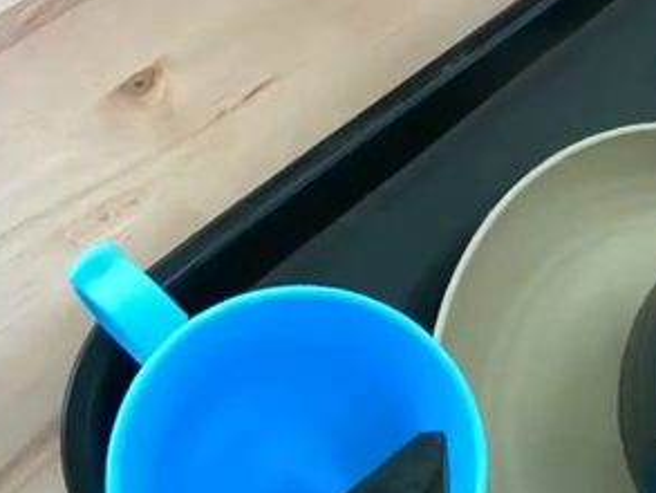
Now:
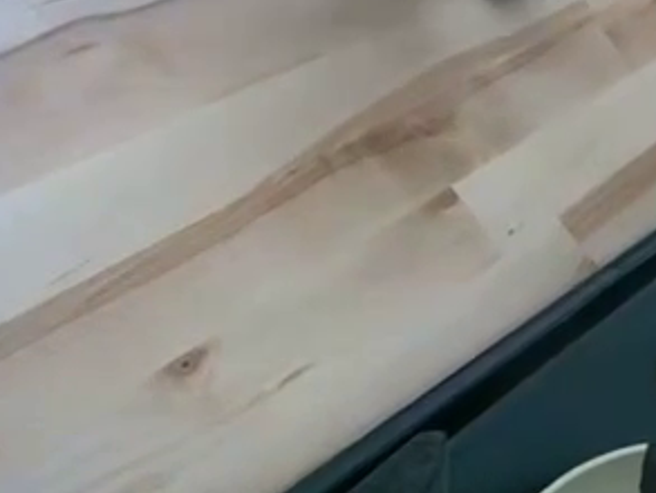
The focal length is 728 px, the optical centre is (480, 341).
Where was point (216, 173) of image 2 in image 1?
out of view
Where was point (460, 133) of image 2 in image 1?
out of view
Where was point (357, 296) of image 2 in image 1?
[315, 6]
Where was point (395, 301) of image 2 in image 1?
[358, 9]
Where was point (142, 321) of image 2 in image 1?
[86, 42]
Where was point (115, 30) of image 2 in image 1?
out of view
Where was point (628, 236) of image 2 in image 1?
out of view
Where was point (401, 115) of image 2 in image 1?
out of view
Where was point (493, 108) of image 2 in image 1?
out of view
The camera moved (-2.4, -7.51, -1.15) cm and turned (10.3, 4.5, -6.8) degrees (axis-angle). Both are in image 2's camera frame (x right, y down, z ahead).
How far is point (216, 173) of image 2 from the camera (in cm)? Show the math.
Match in image 1: out of view, so can't triangulate
Estimated depth ≈ 32.4 cm
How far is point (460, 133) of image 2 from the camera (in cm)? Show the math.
Match in image 1: out of view, so can't triangulate
Estimated depth ≈ 39.5 cm
